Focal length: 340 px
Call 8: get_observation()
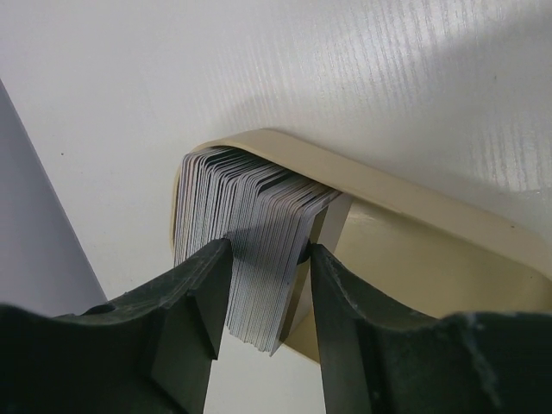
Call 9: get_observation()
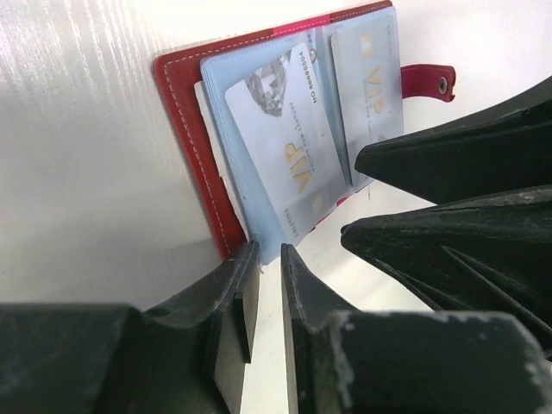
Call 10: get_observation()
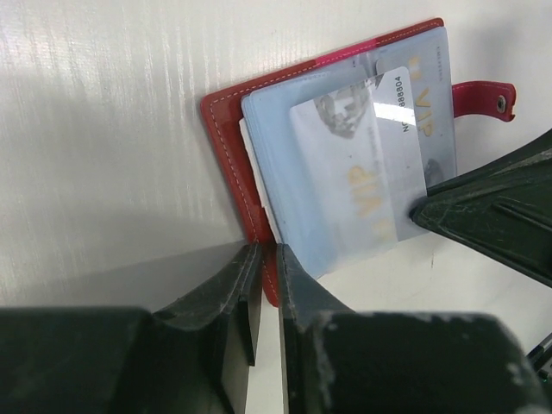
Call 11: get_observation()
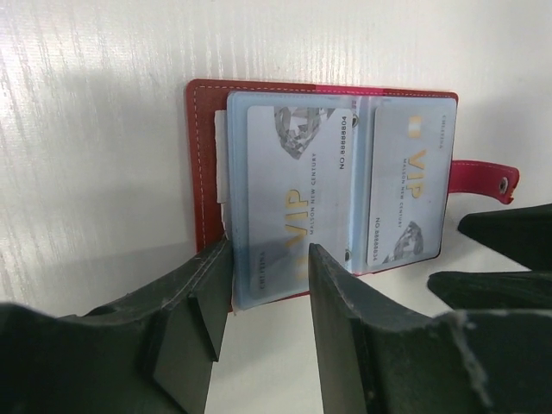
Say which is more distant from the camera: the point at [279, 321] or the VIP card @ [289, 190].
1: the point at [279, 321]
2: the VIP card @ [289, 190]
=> 1
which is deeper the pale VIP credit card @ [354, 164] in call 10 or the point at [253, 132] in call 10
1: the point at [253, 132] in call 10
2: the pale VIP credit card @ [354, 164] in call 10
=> 2
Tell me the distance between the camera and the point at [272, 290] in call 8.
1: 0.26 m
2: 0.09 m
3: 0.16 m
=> 3
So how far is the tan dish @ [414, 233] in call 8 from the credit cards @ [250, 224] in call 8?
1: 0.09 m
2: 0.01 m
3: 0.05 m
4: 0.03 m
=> 1
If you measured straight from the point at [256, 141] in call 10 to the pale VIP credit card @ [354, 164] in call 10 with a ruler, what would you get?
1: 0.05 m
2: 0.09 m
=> 1
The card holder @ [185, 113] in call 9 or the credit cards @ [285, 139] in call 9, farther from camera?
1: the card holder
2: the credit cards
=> 2
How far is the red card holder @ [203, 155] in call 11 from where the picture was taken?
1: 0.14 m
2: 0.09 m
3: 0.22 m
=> 1
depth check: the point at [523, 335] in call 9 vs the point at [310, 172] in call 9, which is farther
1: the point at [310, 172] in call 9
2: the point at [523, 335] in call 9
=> 1
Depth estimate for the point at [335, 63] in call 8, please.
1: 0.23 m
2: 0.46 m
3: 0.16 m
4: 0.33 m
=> 3
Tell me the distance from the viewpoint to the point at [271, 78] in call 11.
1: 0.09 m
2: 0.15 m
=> 2
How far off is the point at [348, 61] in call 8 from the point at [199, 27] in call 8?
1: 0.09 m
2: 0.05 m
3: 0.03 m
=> 1
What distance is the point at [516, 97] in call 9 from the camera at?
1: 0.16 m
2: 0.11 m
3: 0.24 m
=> 1
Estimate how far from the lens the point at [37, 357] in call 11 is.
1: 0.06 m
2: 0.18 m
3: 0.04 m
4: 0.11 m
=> 3
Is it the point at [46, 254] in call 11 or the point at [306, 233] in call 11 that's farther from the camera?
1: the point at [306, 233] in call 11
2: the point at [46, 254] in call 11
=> 1
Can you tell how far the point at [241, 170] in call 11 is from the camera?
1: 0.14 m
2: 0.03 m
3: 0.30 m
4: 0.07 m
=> 1
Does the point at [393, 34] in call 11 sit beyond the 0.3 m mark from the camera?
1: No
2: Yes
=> 1
